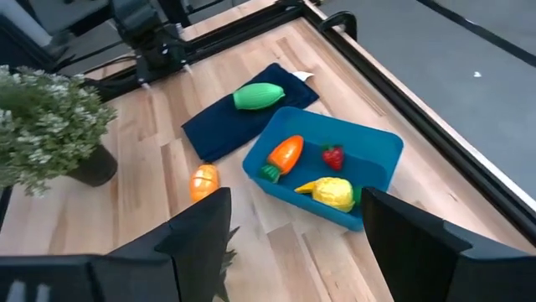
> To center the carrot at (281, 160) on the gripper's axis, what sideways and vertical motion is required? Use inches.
0.1 inches to the right, 3.9 inches down
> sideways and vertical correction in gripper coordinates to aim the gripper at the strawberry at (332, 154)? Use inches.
2.9 inches to the right, 3.5 inches down
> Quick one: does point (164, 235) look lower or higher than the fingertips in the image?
lower
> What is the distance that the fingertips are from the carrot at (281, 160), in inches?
11.5 inches
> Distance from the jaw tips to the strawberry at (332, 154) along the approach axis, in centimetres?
27.2 centimetres
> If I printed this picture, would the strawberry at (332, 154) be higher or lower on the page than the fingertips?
higher
